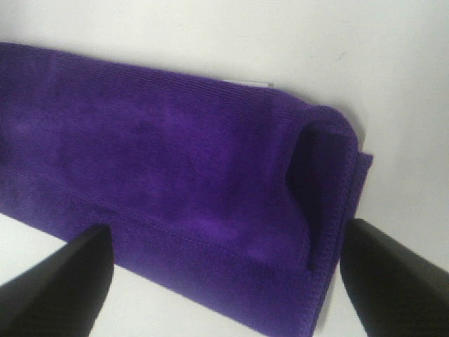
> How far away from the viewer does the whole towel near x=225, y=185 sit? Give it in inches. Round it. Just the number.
7
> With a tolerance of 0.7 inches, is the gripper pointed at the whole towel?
Yes.
